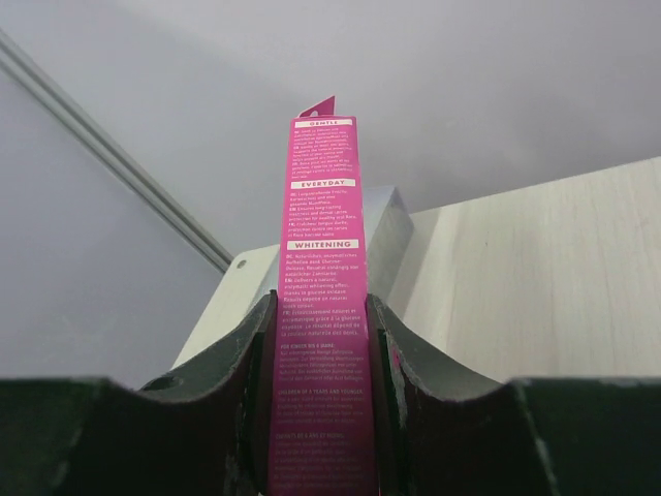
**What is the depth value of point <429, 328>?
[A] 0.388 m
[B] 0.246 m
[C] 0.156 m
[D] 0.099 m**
B

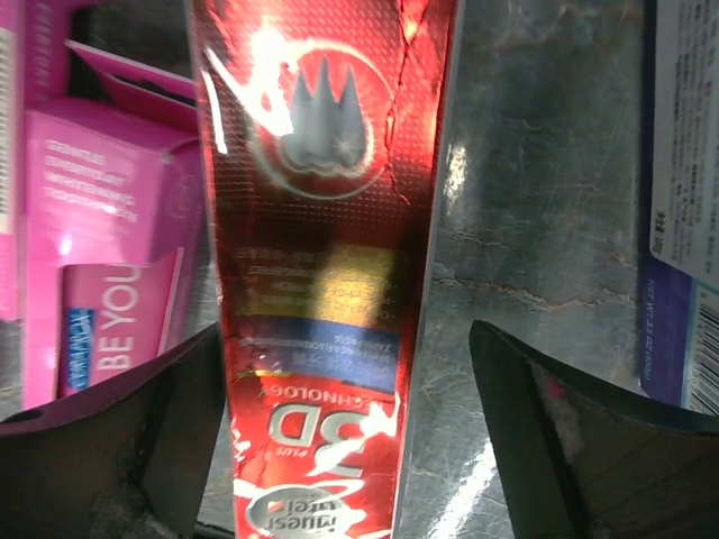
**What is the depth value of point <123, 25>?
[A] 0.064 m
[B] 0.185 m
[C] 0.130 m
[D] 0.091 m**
C

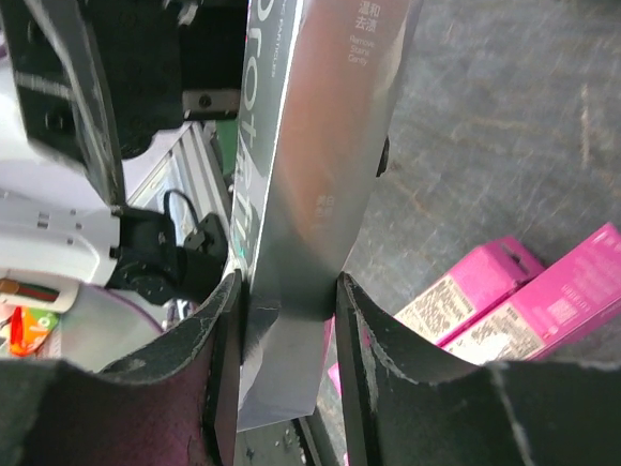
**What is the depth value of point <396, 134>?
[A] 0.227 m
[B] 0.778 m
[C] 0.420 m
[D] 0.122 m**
C

